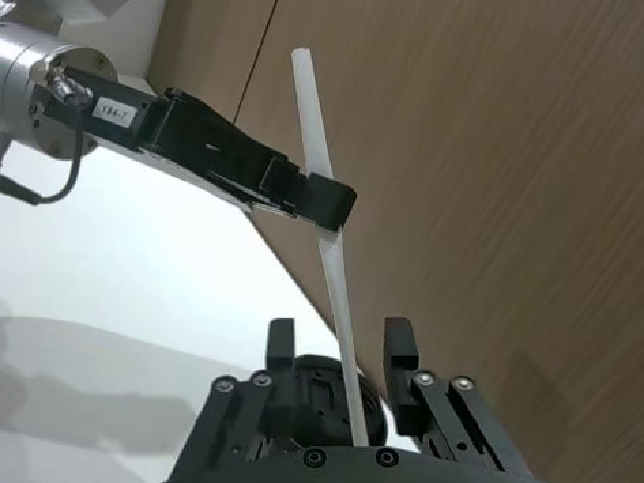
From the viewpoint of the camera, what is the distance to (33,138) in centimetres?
24.8

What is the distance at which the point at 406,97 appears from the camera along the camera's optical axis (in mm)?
511

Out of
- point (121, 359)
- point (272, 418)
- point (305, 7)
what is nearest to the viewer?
point (272, 418)

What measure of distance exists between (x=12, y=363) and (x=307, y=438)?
23.8 centimetres

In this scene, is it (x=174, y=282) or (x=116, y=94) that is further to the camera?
(x=174, y=282)

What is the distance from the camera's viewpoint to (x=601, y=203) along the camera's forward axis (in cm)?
37.7

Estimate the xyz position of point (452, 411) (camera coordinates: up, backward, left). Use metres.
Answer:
(-0.046, -0.146, -0.035)

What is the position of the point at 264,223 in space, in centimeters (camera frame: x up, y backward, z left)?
(2.3, -69.7, 7.5)

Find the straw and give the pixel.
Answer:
(332, 260)

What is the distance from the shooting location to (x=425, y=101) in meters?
0.494

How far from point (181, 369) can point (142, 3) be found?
0.702 meters

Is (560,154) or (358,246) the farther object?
(358,246)

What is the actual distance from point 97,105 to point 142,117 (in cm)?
2.7

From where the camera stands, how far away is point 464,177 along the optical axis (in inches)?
18.24

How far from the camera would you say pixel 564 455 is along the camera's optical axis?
0.402 m

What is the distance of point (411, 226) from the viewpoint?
0.511 m

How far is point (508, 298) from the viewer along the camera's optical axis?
17.09 inches

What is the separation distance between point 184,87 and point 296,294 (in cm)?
46.0
